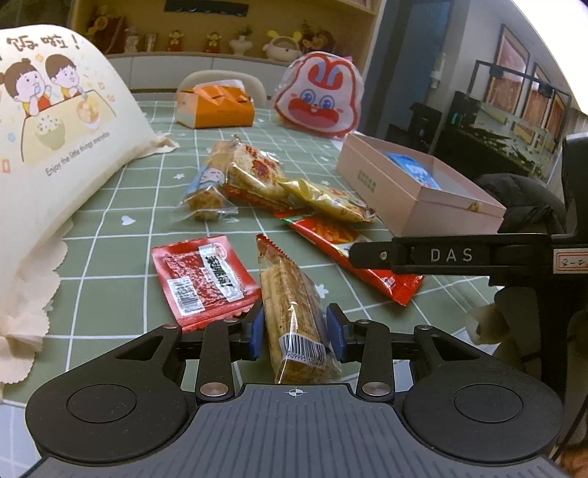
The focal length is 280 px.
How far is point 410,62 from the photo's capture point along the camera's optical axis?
2332 mm

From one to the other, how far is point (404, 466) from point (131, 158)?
1.252 ft

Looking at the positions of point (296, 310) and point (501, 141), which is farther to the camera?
point (501, 141)

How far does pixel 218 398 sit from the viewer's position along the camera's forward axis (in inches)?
2.27

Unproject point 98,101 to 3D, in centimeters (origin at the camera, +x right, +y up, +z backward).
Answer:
(-22.9, 16.5, -22.9)

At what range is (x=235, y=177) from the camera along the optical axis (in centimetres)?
26.0

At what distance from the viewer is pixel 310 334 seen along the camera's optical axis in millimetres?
117

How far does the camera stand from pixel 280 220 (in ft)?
0.878

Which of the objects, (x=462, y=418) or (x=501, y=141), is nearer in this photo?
(x=462, y=418)

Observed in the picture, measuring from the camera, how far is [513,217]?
0.564 metres

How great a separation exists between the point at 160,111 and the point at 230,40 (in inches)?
42.72

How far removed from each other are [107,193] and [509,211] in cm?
85.9

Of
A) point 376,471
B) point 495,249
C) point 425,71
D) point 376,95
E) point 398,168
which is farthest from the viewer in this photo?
point 376,95

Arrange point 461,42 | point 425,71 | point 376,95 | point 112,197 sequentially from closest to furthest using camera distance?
point 112,197, point 461,42, point 425,71, point 376,95

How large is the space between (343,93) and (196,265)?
0.568m

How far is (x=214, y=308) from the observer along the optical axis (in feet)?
0.523

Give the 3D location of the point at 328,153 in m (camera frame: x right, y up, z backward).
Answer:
(0.067, 0.175, -0.519)

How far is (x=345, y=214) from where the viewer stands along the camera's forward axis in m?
0.252

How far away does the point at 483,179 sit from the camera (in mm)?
678

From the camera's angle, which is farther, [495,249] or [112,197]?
[112,197]

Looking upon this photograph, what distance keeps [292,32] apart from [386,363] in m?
1.769

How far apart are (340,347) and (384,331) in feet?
0.061

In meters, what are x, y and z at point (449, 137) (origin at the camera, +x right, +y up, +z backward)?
(1.318, 0.900, -1.960)
